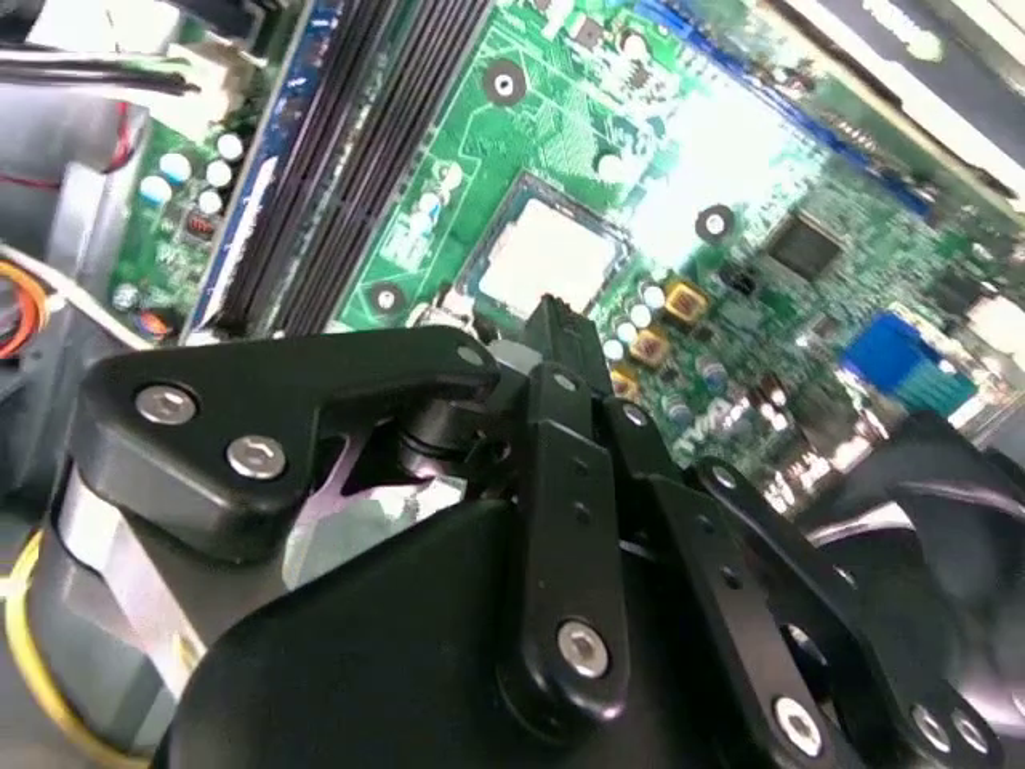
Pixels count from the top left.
Width-wise, the small square chip near (806, 249) comes in at 1.5 cm.
